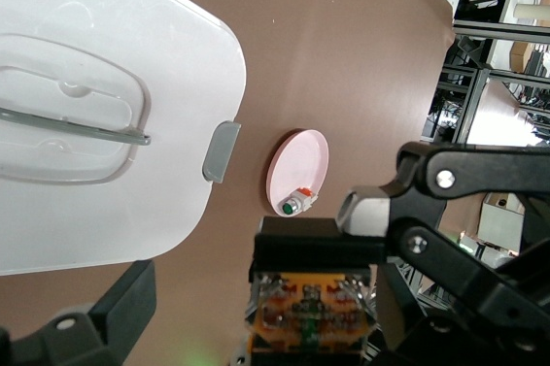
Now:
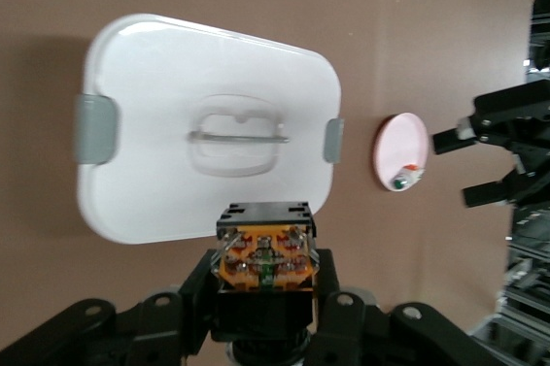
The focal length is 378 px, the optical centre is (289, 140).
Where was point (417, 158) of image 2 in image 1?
[313, 182]
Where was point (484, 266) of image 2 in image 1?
hidden
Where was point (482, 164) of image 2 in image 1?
hidden
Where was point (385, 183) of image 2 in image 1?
[273, 205]
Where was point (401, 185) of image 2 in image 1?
[290, 211]
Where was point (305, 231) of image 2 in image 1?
moved
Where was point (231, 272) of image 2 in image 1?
moved
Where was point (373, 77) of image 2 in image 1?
[287, 80]
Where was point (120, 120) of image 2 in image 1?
out of view
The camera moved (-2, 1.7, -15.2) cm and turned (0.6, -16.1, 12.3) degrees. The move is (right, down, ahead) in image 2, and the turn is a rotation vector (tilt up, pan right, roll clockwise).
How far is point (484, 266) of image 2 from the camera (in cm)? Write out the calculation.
Same point in image 1: hidden, so can't triangulate
Depth by eye ≈ 123.6 cm
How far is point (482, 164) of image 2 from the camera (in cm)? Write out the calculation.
Same point in image 1: hidden, so can't triangulate
Depth by eye ≈ 114.3 cm
